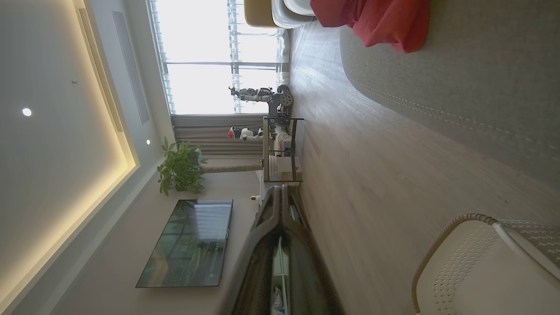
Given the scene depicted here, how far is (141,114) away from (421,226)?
4197mm

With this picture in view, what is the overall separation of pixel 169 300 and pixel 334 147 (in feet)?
6.443

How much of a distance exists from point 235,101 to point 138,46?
1732 millimetres

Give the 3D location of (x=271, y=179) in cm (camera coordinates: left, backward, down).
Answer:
(9.2, -245.8, 25.8)

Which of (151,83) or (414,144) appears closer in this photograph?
(414,144)

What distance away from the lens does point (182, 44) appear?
3491 millimetres

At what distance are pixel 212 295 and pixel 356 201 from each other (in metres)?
1.612

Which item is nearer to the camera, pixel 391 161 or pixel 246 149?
pixel 391 161

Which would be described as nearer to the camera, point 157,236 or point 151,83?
point 157,236

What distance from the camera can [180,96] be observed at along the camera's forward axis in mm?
3868

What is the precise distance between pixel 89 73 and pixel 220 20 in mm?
1973

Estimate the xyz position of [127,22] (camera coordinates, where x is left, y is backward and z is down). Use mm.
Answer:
(2330, -3258, -2061)

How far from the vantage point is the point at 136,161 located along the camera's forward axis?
337.1cm

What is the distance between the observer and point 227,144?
3.930 m

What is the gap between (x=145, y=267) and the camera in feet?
6.833

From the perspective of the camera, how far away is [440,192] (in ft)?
1.904

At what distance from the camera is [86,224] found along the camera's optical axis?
2.400m

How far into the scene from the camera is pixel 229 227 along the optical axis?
2530mm

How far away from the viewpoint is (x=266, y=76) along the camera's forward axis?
374.1cm

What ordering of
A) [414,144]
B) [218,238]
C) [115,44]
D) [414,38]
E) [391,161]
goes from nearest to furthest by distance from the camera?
[414,38] < [414,144] < [391,161] < [218,238] < [115,44]

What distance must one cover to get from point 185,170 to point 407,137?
2964 millimetres

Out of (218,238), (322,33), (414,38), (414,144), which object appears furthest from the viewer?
(218,238)

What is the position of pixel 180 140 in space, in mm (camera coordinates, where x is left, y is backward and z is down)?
(1805, -3952, -298)
